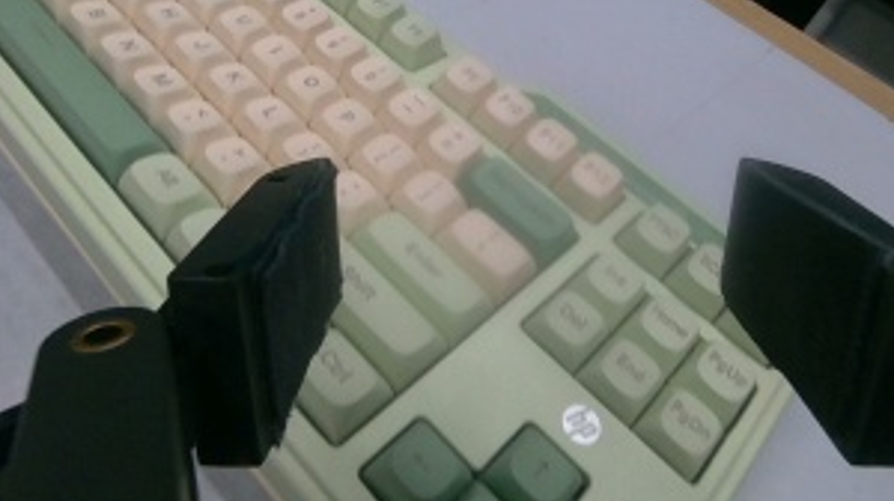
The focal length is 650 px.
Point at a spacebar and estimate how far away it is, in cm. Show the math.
Location: (102, 123)
Endpoints: (21, 73), (66, 33)
Span in the image = √((66 - 21)² + (73 - 33)²) = 60 px
Real span ≈ 1.7 cm
Depth = focal length × real span / span in the image = 650 × 1.7 / 60 = 18.4 cm
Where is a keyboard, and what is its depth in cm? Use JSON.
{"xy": [546, 395], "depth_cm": 16.4}
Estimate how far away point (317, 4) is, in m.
0.235
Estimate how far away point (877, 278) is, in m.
0.071
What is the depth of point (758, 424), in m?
0.173
